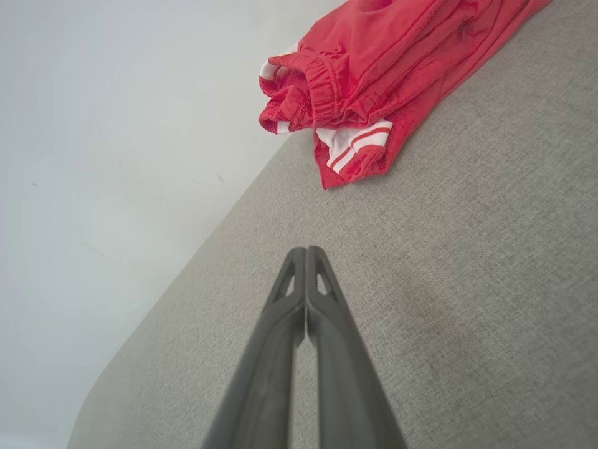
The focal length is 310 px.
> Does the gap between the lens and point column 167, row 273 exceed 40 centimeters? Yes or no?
yes
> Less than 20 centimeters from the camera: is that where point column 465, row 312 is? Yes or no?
yes
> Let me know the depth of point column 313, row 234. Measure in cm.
around 26.4 centimeters
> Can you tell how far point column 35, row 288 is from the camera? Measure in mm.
around 641 millimeters
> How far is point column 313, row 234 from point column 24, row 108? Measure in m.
around 0.528 meters
